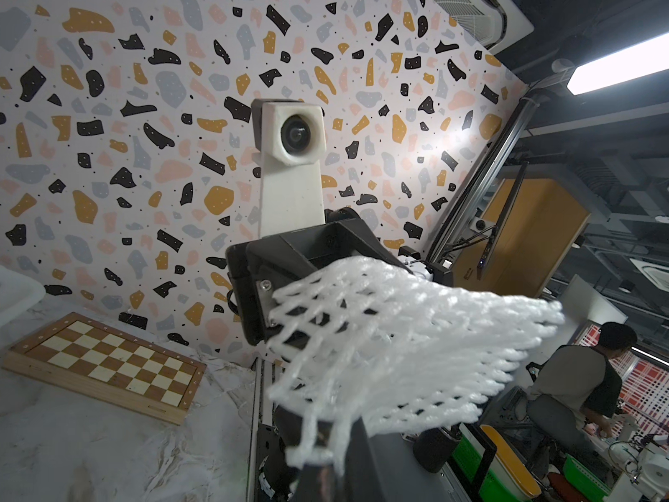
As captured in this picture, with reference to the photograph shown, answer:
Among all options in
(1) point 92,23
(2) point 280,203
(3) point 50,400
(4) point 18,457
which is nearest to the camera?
(2) point 280,203

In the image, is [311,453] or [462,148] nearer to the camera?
[311,453]

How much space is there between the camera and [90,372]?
41.0cm

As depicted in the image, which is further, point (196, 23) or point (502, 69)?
point (502, 69)

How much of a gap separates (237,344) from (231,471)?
309mm

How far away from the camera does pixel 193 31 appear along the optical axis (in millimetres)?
575

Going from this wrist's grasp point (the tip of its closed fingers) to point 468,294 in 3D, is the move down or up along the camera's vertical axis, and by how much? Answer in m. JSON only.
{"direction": "up", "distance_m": 0.040}

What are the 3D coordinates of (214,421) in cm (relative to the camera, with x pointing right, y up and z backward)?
(-20.4, -27.3, -47.9)

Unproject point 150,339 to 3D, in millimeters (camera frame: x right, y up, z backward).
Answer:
(-366, -165, -569)

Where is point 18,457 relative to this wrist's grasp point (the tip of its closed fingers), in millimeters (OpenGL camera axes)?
(-349, -157, -218)

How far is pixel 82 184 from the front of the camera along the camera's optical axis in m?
0.575

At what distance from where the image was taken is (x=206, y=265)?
0.654 m

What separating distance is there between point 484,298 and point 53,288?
80.1 cm

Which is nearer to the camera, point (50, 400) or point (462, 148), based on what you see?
point (50, 400)

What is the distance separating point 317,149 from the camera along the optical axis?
186 mm

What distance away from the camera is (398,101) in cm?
68.7

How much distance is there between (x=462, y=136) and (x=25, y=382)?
0.928m

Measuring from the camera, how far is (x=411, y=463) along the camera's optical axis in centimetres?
66.7

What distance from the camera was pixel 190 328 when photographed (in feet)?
2.189

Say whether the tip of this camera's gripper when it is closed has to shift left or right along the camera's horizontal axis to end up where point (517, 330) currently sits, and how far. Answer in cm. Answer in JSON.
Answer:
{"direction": "right", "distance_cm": 5.6}

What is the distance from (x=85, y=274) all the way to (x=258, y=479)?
1.708ft

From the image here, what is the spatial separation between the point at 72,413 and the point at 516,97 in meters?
1.061

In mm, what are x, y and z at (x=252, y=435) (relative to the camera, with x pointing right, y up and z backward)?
(-145, -306, -494)

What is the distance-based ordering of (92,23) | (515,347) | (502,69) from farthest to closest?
(502,69)
(92,23)
(515,347)

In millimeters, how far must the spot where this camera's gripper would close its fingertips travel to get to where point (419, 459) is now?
760

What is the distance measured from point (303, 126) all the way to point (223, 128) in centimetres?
51.8

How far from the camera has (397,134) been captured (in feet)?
2.293
